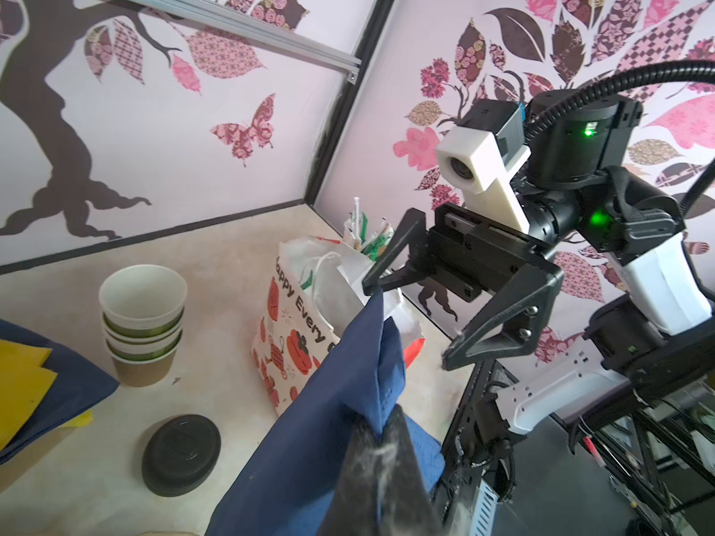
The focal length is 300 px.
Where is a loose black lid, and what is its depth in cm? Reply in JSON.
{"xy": [181, 454], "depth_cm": 39.1}
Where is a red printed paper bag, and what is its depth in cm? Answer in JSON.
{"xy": [288, 343], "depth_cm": 41.3}
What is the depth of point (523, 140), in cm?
18.6
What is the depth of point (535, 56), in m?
0.645
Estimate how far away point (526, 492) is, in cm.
62.1
